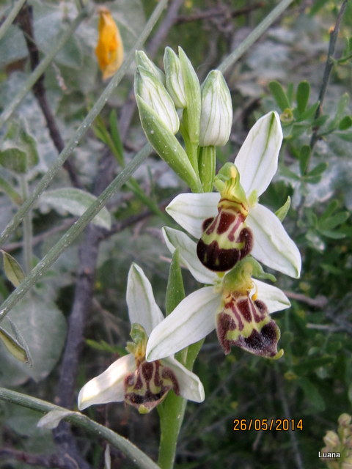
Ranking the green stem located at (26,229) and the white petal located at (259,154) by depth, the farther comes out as the green stem.
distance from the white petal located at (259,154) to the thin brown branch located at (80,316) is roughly 2.8 inches
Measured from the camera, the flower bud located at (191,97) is 5.6 inches away.
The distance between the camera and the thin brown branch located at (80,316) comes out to 7.4 inches.
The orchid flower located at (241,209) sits 5.3 inches from the camera.
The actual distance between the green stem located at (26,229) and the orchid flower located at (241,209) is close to 2.6 inches.
